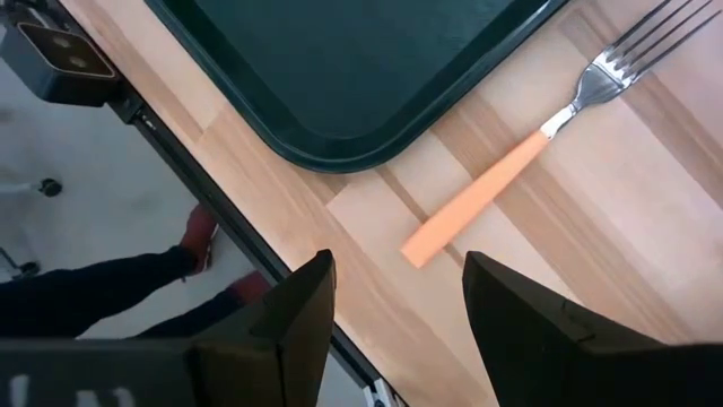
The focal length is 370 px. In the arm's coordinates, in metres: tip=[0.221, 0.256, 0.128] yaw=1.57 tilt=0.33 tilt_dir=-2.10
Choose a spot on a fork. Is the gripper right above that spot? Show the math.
Fork: pixel (621, 66)
Spot straight below the gripper: (441, 193)
Error right in the image: about 0.100 m
Error up in the image: about 0.078 m
Image right, in the arm's axes = (cos(yaw), sin(yaw)) = (cos(1.57), sin(1.57)) = (0.001, 1.000)
Image up, in the arm's axes = (-sin(yaw), cos(yaw)) = (-1.000, 0.001)
Move = error right * image right + error up * image up = 0.100 * (0.001, 1.000) + 0.078 * (-1.000, 0.001) = (-0.078, 0.100) m
Goal = tip + move = (0.221, 0.256) + (-0.078, 0.100) = (0.143, 0.356) m
Distance to move = sqrt((-0.078)^2 + 0.100^2) = 0.127 m
Lined up (within 0.02 m)? 0.127 >= 0.02, so no
